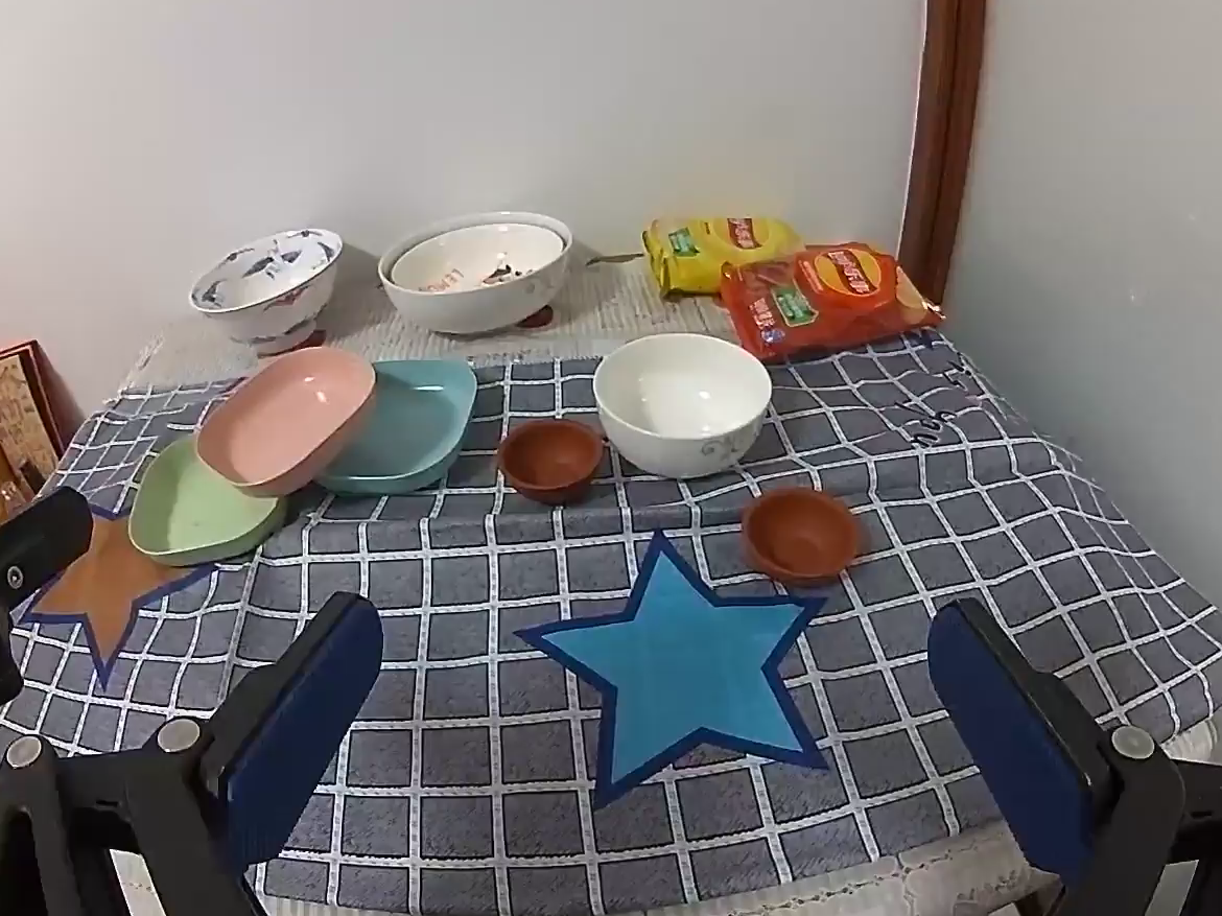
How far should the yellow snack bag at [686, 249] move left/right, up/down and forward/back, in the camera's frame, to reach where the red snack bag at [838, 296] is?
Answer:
Right 13.2 cm, down 6.1 cm, back 8.0 cm.
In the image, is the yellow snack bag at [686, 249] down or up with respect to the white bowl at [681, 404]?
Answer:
Up.
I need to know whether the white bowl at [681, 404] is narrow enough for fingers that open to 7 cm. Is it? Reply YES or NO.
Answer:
NO.
